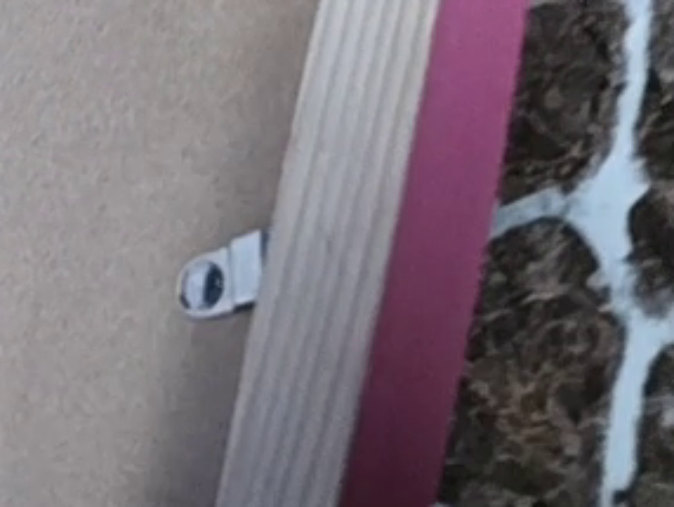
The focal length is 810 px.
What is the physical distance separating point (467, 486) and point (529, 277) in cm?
4.1

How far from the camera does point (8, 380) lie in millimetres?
123

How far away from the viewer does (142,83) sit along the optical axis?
0.11 meters

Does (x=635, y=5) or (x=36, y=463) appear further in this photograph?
(x=635, y=5)

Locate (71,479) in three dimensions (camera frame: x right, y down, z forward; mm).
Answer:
(-38, 33, 110)

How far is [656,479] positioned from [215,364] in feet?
0.27

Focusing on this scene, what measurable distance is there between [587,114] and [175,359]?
0.303 ft

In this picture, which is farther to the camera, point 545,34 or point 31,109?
point 545,34

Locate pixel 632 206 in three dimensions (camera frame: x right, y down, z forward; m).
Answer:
(0.054, -0.008, 0.142)

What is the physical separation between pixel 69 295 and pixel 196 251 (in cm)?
2.8

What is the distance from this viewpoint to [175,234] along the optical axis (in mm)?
104

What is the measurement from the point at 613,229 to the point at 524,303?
2.1 centimetres

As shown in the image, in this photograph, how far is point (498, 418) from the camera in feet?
0.48

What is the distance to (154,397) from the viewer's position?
0.10m

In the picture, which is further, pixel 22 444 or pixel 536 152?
pixel 536 152

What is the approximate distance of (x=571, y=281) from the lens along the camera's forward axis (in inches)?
5.68

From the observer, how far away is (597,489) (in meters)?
0.14

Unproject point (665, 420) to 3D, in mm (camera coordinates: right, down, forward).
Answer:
(57, 30, 132)

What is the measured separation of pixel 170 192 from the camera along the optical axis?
4.16 inches

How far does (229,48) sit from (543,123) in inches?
2.87

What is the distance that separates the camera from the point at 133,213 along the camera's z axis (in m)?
0.11
